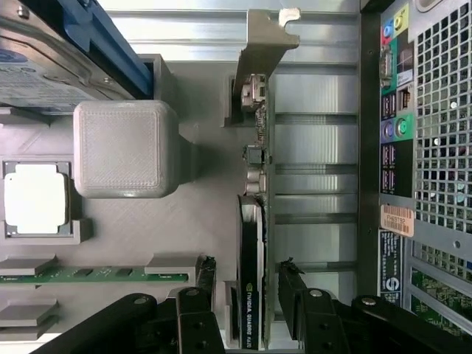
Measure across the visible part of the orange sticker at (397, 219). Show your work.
Actual span ≈ 1.9 cm
Opposite edges: (395, 232), (400, 206)
Apparent span = √((400 - 395)² + (232 - 206)²) = 26 px
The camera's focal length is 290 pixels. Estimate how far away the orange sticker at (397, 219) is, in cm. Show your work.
Depth = focal length × actual span / apparent span = 290 × 1.9 / 26 = 21.2 cm
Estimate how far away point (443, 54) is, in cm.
15.3
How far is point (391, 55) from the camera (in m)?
0.20
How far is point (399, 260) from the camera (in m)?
0.22
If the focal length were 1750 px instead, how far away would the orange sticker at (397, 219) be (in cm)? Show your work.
Depth = focal length × actual span / apparent span = 1750 × 1.9 / 26 = 127.9 cm
